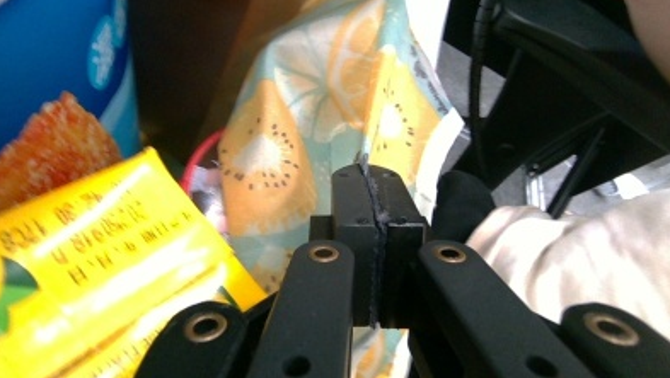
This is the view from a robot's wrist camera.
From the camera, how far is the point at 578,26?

Close to 30.7 cm.

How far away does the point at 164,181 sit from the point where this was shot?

About 7.3 cm from the camera.

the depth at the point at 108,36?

9.1 cm or so.

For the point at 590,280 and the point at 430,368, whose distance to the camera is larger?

That's the point at 590,280.

